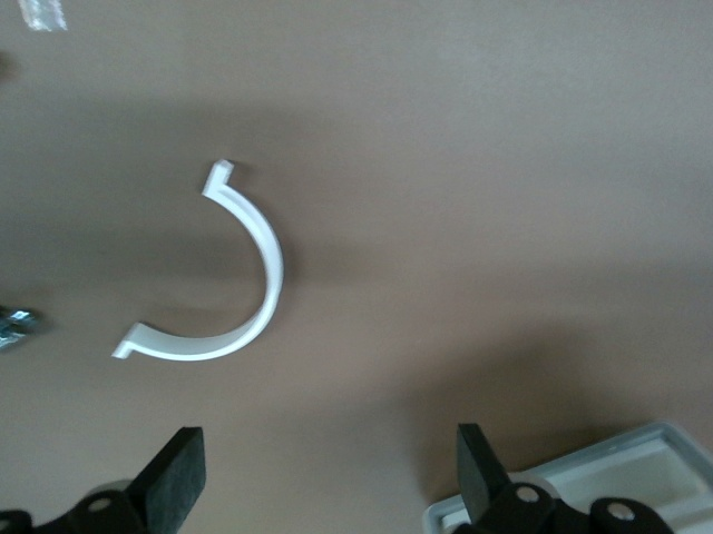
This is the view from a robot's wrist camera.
Q1. What depth does the camera see the white curved clip at (272, 267) at in cm? Reply in plain English.
A1. Seen from the camera, the white curved clip at (272, 267) lies at a depth of 34.8 cm.

Q2. Along the optical axis, what's the offset from point (90, 92) to point (569, 297) in cm? Reply in plain English.
A2. Taking point (90, 92) as the reference, point (569, 297) is farther away by 8.7 cm.

Q3. What's the depth to point (373, 157) in cm? Reply in plain English.
A3. As far as I can tell, point (373, 157) is 33.0 cm from the camera.

Q4. Depth estimate for point (638, 130), please. [cm] Reply in plain English.
A4. Point (638, 130) sits 33.1 cm from the camera.

Q5. Which one is less deep in the scene, point (359, 272) or point (586, 455)? Reply in plain English.
A5. Between point (359, 272) and point (586, 455), the one that comes first in depth is point (359, 272).

Q6. Quick one: depth of point (501, 327) in cm? Reply in plain English.
A6. Measured from the camera, point (501, 327) is 39.9 cm away.

